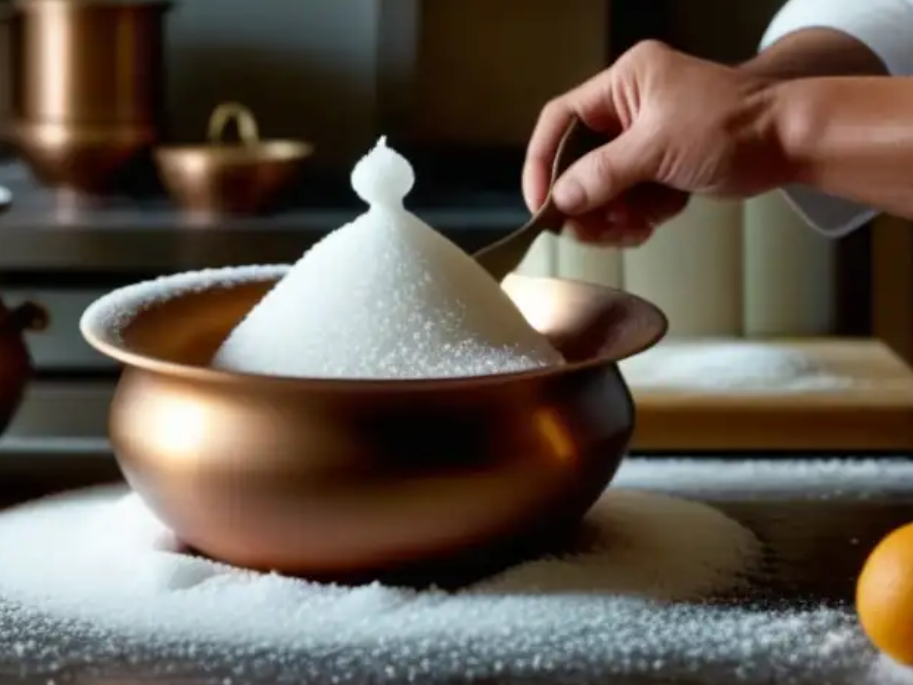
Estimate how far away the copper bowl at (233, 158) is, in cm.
215.4
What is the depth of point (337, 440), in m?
0.84
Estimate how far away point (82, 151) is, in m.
2.30
